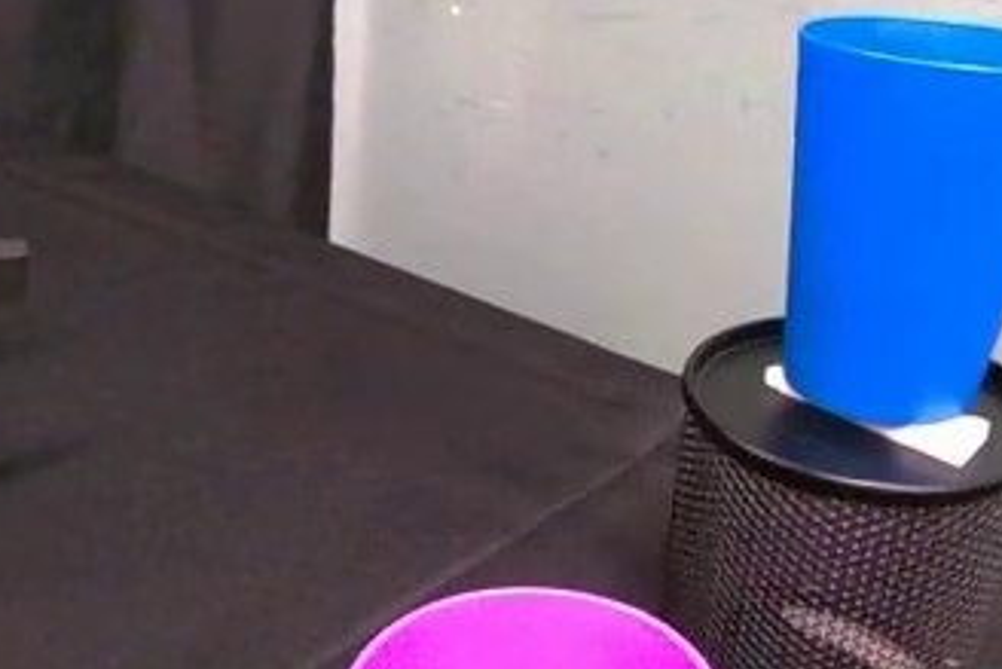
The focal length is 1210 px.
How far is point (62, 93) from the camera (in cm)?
87.8
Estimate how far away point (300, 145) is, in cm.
96.7
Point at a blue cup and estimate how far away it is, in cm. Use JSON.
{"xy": [939, 129], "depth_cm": 23.3}
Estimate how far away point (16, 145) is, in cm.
77.8
